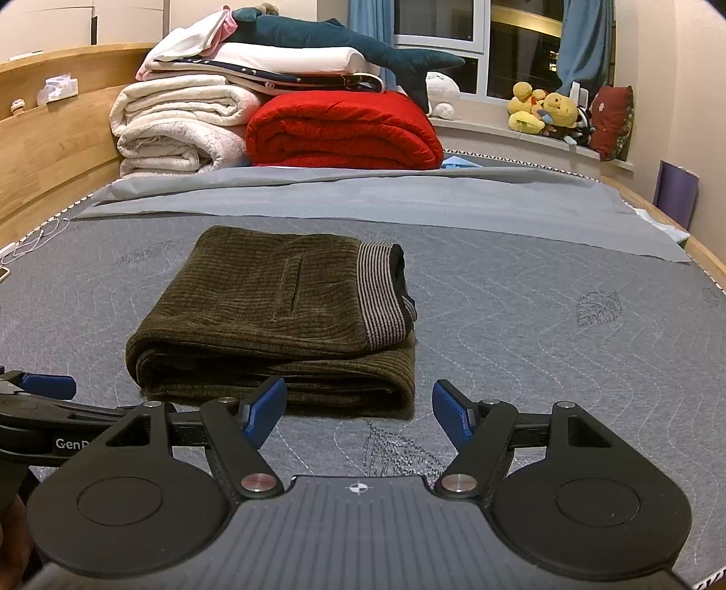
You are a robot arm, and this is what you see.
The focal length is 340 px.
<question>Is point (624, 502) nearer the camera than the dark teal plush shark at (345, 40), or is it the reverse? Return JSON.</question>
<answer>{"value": "point (624, 502)"}</answer>
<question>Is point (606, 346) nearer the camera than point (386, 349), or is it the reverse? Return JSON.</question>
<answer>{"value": "point (386, 349)"}</answer>
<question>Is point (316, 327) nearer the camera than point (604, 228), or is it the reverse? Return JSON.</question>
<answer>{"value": "point (316, 327)"}</answer>
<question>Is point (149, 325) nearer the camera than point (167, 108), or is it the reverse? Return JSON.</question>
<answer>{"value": "point (149, 325)"}</answer>
